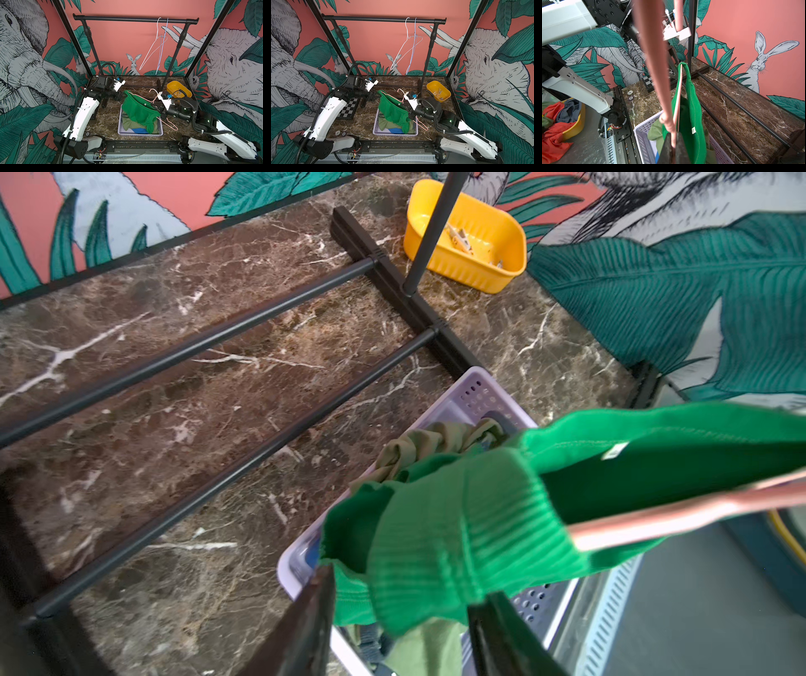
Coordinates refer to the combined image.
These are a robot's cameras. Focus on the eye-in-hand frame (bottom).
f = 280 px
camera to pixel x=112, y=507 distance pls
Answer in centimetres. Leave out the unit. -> 30
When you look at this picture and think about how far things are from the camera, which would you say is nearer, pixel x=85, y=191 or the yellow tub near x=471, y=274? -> pixel x=85, y=191
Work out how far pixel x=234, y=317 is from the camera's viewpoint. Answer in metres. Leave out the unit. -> 0.37
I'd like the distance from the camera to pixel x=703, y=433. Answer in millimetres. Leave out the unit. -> 118
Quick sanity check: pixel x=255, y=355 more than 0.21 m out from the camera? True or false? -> True
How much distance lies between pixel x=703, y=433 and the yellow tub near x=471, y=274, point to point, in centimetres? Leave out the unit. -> 50
